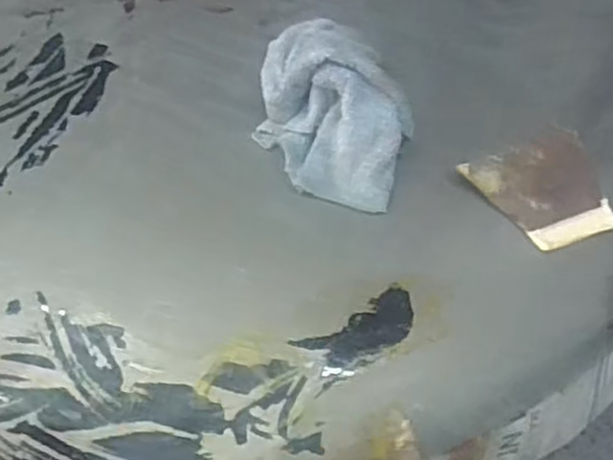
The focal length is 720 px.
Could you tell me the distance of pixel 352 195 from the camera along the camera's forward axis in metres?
0.617

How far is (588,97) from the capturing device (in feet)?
2.525

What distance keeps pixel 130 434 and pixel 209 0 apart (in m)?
0.524

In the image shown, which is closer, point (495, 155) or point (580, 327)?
point (580, 327)

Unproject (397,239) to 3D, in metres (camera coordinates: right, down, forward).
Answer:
(0.075, 0.008, 0.602)

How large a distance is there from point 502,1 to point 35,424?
72.7 centimetres

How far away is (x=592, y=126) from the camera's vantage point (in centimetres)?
74.2

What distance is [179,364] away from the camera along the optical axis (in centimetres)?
52.0

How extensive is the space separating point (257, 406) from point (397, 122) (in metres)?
0.269

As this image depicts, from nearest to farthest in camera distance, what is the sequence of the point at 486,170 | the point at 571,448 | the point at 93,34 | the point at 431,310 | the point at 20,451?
the point at 20,451 < the point at 431,310 < the point at 486,170 < the point at 93,34 < the point at 571,448

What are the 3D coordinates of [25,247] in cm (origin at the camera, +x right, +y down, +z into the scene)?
(-22.4, 1.4, 56.4)

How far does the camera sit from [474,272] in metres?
0.603

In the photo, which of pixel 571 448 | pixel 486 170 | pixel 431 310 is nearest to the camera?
pixel 431 310

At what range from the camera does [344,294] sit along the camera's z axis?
563mm

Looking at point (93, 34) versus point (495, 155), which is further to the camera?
point (93, 34)

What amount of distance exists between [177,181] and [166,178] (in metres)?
0.011

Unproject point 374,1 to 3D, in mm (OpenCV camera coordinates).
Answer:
(81, -272, 865)

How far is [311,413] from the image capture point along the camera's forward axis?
0.513m

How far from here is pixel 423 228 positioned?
2.013 feet

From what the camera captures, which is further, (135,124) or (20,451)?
(135,124)

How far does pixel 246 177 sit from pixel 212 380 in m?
0.195

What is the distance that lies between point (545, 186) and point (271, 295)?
11.07 inches

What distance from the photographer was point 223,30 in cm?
78.4
